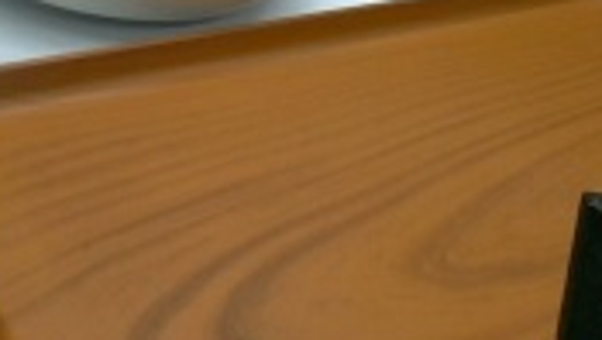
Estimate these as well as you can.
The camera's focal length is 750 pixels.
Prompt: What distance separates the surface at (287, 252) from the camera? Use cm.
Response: Roughly 22 cm.

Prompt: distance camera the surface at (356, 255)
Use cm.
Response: Roughly 22 cm.

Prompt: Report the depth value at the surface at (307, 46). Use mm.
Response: Roughly 305 mm.

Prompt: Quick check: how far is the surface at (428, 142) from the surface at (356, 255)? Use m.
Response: Roughly 0.07 m.

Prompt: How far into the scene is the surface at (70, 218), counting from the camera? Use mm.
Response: Roughly 204 mm.

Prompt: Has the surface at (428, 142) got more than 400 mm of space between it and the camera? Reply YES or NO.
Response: NO.

